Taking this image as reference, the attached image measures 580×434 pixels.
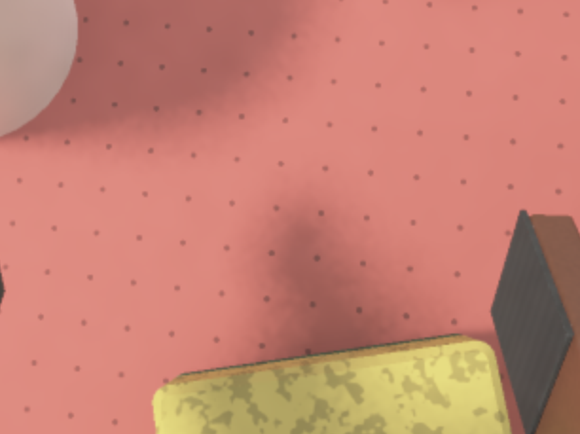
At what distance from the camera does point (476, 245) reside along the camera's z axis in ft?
0.657

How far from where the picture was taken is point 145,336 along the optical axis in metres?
0.200

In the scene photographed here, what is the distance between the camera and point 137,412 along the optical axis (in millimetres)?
199

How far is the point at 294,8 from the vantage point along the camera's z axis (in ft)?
0.675

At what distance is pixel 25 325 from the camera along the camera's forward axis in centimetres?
20.1

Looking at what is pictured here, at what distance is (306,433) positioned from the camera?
17.1cm

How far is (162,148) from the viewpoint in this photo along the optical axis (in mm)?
204

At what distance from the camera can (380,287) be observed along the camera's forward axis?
0.656 ft

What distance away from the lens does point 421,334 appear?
0.653 ft
